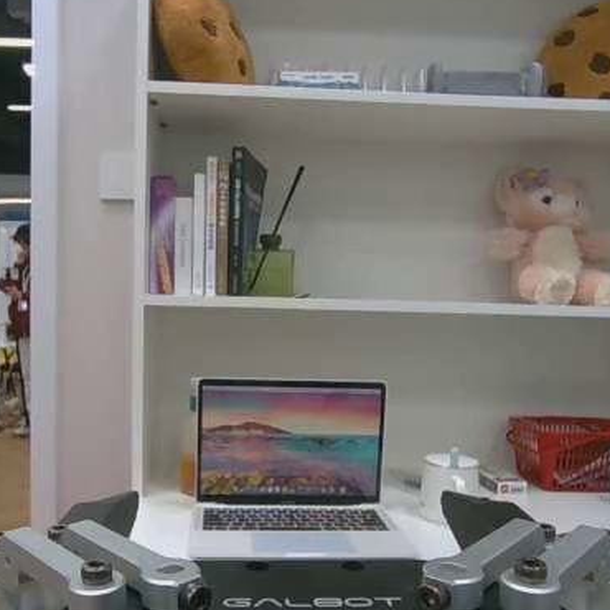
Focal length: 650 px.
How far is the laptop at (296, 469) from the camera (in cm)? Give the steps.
True size ~ 29.5 cm
Edge pixels: (198, 469), (381, 469)
Size in the image = 381 - 198 = 183 px
Distance from the camera = focal length * true size / size in the image = 650 * 29.5 / 183 = 104.8 cm
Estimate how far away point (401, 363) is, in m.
1.34
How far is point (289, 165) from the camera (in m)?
1.30
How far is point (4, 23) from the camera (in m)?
5.38
